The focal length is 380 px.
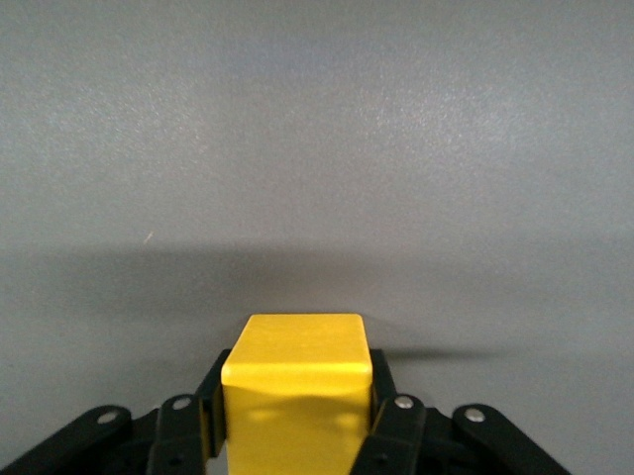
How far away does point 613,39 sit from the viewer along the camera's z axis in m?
0.158

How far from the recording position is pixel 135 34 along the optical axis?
0.522 feet

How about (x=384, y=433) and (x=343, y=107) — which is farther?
(x=343, y=107)

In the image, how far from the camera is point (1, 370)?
0.586 ft

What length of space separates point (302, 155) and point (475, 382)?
0.428ft

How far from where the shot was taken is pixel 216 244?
0.170 metres

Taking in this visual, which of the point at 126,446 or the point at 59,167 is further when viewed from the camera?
the point at 59,167

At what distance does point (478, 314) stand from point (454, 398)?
0.042 meters

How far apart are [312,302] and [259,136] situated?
0.077 meters

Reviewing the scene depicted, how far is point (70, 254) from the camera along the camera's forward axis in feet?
0.562

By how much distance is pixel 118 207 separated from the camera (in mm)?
168

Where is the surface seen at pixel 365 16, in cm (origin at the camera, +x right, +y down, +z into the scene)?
(1.9, -9.2, 15.8)

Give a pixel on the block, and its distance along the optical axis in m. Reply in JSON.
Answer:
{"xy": [297, 382], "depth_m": 0.122}

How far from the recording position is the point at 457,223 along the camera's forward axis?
0.551 ft

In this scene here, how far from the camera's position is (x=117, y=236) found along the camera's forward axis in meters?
0.170

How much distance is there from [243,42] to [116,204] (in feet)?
0.292

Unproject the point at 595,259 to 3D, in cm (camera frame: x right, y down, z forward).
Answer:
(12.3, 0.9, 16.9)
